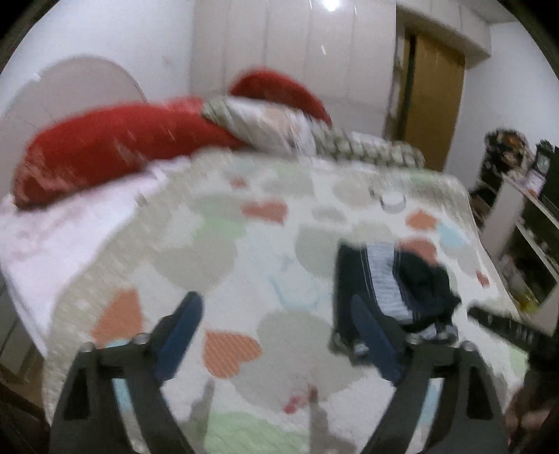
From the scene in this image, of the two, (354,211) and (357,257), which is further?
(354,211)

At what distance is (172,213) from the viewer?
37.3 centimetres

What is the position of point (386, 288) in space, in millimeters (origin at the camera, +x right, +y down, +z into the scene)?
(116, 58, 202)

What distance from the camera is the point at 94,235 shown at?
0.980ft

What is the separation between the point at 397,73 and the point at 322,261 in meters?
2.89

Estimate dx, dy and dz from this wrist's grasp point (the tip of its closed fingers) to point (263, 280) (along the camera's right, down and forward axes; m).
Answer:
(-0.017, 0.023, 0.136)

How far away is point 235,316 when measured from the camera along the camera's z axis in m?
0.22

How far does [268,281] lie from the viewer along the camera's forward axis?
0.27 meters

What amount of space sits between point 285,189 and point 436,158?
9.733 feet

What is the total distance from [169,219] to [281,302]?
0.26 m

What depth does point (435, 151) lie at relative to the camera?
217.7cm

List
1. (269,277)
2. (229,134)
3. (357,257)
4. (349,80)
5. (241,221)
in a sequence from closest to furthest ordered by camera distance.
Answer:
1. (357,257)
2. (269,277)
3. (241,221)
4. (229,134)
5. (349,80)

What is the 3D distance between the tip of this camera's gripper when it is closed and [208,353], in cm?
11.7

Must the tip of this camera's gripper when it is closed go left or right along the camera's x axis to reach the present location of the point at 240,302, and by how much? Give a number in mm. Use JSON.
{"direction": "left", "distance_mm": 43}

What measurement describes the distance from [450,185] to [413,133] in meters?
2.33

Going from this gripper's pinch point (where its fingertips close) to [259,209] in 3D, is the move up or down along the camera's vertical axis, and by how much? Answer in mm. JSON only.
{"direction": "up", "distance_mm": 84}

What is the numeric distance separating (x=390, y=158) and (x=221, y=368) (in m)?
0.77

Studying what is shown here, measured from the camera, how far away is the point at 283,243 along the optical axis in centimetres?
32.8

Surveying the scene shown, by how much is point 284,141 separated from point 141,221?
510 mm

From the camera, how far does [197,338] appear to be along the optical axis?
0.19 m

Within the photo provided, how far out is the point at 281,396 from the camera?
0.15 meters

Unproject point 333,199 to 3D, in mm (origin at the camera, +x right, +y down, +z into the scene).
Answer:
(123, -77, 460)

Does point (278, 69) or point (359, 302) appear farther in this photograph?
point (278, 69)

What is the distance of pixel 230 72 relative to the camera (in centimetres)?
167.4

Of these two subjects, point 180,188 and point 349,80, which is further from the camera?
point 349,80

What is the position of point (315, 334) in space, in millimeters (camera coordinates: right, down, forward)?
(41, 106, 209)

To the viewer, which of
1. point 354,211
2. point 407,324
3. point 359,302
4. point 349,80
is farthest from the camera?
point 349,80
